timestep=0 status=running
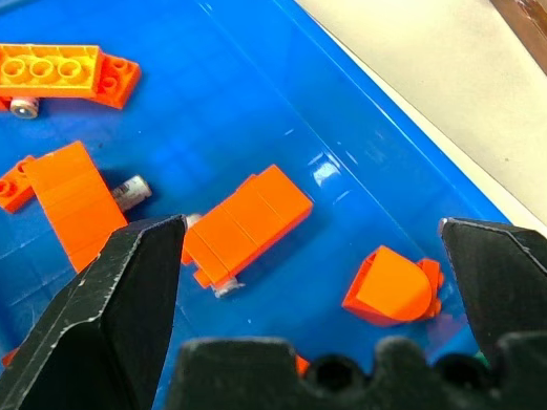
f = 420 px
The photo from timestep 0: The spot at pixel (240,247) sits 19.5 cm from the camera.
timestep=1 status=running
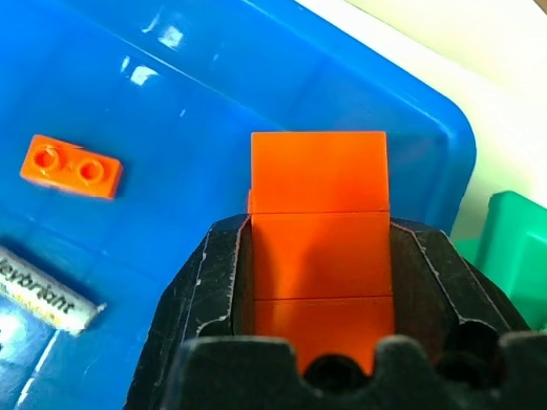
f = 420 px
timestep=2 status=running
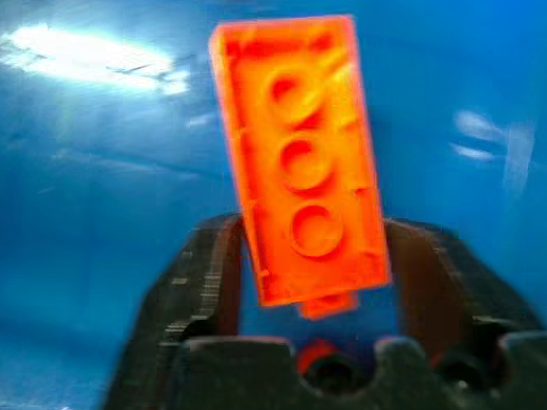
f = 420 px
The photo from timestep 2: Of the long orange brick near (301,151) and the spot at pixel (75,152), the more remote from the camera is the spot at pixel (75,152).
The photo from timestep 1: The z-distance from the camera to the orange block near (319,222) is 9.7 cm.
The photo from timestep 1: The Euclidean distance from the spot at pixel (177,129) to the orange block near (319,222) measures 9.6 cm.
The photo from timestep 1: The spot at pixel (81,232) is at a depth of 15.5 cm.
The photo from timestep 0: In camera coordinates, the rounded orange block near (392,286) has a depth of 18.2 cm.
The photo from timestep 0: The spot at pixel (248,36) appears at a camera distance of 26.1 cm.
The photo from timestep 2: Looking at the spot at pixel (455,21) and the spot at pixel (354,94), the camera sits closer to the spot at pixel (354,94).
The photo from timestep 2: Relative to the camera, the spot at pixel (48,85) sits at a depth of 12.2 cm.
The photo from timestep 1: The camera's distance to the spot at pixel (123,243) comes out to 15.8 cm.
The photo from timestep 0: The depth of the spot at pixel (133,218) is 22.3 cm.
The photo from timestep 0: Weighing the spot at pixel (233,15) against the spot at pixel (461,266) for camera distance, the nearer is the spot at pixel (461,266).
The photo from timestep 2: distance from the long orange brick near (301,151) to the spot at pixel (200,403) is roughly 6.5 cm
